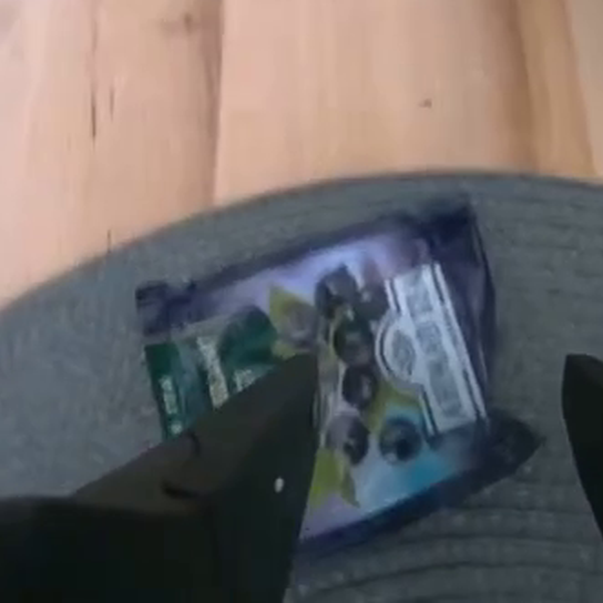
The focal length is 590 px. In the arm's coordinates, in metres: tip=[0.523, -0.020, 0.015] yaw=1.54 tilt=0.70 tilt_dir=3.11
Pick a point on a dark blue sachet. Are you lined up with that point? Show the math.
Dark blue sachet: pixel (334, 385)
Going straight down, the gripper lands at: (446, 385)
Offset right in the picture ≈ -0.022 m
Offset up in the picture ≈ 0.000 m
Picture right, in the arm's axes = (cos(yaw), sin(yaw)) = (cos(1.54), sin(1.54)) = (0.031, 1.000)
Picture up, in the arm's axes = (-sin(yaw), cos(yaw)) = (-1.000, 0.031)
Move = offset right × picture right + offset up × picture up = -0.022 × (0.031, 1.000) + 0.000 × (-1.000, 0.031) = (-0.001, -0.022) m
Goal = tip + move = (0.523, -0.020) + (-0.001, -0.022) = (0.522, -0.042) m
Distance to move = √((-0.001)² + (-0.022)²) = 0.022 m
Lined up (within 0.02 m)? 0.022 ≥ 0.02, so no
